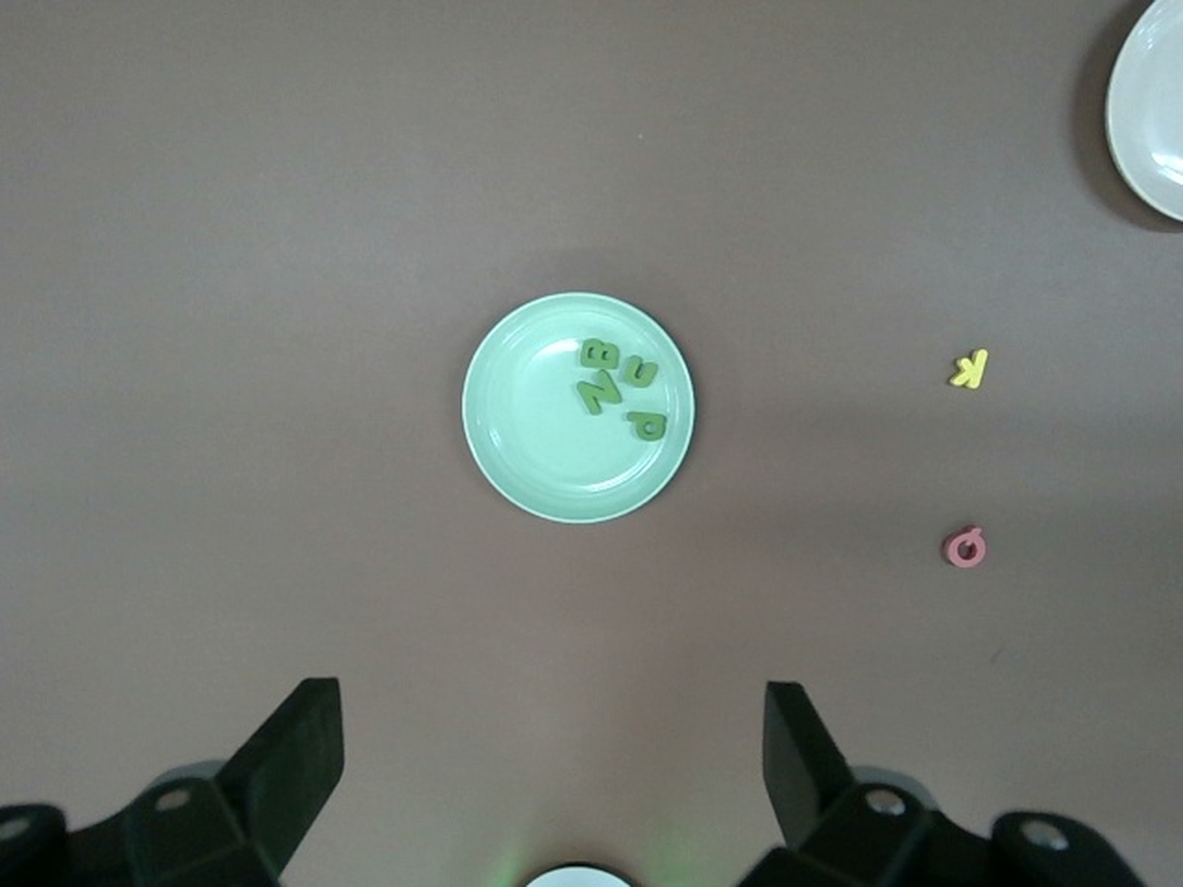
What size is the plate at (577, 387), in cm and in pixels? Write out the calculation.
Actual size ≈ 19.9 cm
Opposite edges: (463, 407), (694, 407)
Size in the image = 694 − 463 = 231 px
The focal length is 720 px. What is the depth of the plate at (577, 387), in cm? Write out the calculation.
Depth = focal length × actual size / size in the image = 720 × 19.9 / 231 = 62.0 cm
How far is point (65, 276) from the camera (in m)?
0.638
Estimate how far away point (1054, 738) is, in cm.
67.7
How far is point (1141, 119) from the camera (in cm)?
56.8
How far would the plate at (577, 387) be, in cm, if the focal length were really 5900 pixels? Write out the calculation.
Depth = focal length × actual size / size in the image = 5900 × 19.9 / 231 = 508.3 cm
